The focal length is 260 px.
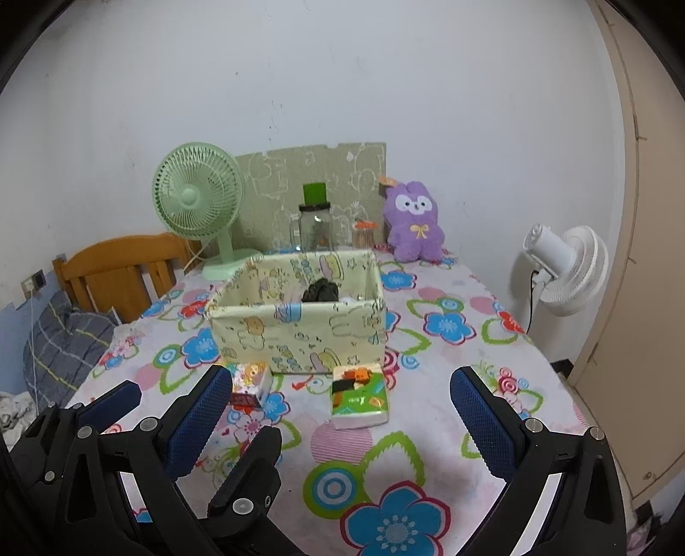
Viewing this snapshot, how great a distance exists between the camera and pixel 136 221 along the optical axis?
667 mm

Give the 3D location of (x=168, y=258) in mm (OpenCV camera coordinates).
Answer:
(-540, -110, 700)

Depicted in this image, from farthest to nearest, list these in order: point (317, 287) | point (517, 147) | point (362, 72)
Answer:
point (517, 147), point (362, 72), point (317, 287)

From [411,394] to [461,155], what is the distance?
25.34 inches

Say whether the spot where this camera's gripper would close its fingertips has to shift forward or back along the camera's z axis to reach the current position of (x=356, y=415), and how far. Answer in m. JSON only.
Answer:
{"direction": "forward", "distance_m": 0.089}

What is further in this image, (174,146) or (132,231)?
(132,231)

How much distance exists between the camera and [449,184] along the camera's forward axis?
0.637 meters

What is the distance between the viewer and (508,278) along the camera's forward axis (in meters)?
0.764

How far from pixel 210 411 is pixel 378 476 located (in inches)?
6.62

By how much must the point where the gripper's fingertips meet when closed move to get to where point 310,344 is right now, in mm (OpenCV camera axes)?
(-32, 17, 143)

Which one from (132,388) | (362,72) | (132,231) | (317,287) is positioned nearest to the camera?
(132,388)

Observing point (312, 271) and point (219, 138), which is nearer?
point (312, 271)

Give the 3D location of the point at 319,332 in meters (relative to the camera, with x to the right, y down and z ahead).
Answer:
(-0.021, 0.040, 0.264)

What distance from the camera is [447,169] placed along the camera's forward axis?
61.9cm

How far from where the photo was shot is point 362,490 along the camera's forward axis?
17.2 centimetres

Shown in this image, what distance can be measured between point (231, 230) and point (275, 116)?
1.132 feet

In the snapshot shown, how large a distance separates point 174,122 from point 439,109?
74.7 centimetres

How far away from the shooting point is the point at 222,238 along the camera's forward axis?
0.586 metres

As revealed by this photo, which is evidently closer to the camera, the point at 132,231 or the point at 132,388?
the point at 132,388

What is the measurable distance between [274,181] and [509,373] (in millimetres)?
669

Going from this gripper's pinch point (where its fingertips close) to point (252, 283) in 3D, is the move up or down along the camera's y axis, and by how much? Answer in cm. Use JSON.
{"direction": "up", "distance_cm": 5.1}

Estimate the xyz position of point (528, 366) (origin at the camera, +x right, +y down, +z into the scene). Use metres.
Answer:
(0.241, 0.095, 0.266)

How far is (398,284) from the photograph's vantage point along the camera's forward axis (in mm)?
489

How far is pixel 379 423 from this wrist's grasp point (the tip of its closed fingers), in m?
0.132

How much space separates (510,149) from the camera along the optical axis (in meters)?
0.571

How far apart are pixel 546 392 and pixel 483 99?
2.413 ft

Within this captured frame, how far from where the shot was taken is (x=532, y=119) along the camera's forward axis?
51.1cm
